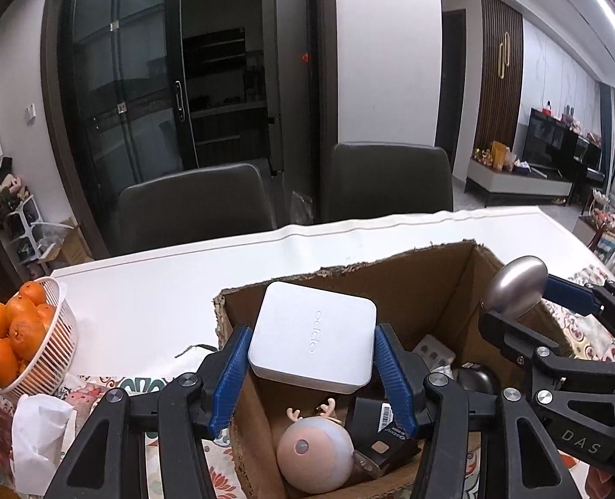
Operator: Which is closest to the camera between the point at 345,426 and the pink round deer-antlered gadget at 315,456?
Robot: Between the point at 345,426 and the pink round deer-antlered gadget at 315,456, the lens is nearest to the pink round deer-antlered gadget at 315,456.
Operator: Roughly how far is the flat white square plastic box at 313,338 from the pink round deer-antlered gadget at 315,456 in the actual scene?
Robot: In the real scene, the flat white square plastic box at 313,338 and the pink round deer-antlered gadget at 315,456 are separated by 12.5 cm, point to point.
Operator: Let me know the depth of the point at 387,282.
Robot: The estimated depth of the point at 387,282 from the camera is 20.9 cm.
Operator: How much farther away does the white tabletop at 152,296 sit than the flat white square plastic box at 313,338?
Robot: The depth offset of the white tabletop at 152,296 relative to the flat white square plastic box at 313,338 is 26.8 cm.
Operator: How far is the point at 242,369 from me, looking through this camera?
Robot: Looking through the camera, the point at 242,369 is about 9.9 cm away.
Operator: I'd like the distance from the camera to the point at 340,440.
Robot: Relative to the camera, the point at 340,440 sits at a depth of 16.2 cm.
